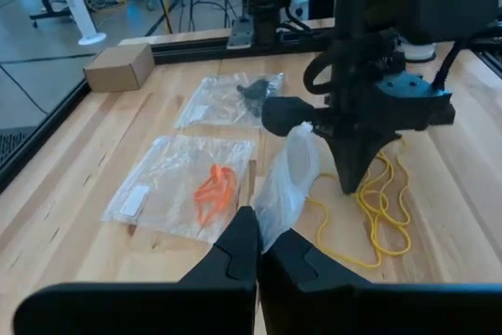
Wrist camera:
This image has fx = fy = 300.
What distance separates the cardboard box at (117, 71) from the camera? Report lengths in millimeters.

575 millimeters

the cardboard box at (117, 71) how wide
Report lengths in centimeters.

13.7 centimeters

